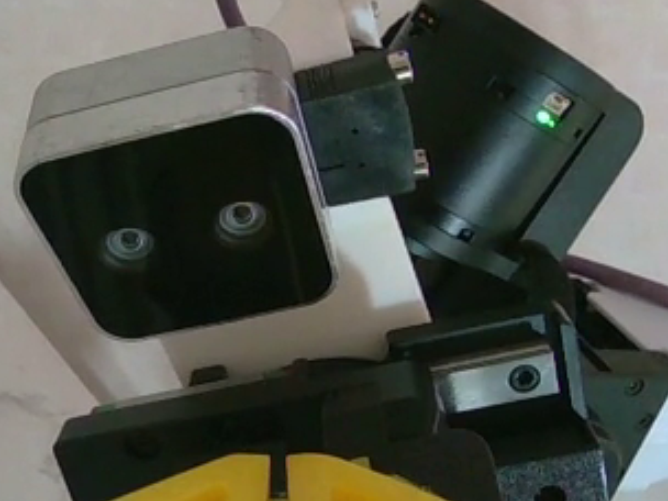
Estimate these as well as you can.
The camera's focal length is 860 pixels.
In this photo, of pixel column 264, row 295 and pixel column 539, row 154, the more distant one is pixel column 539, row 154.
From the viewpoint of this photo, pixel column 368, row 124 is 13.0 cm away.
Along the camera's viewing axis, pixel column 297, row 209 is 12.9 cm out.
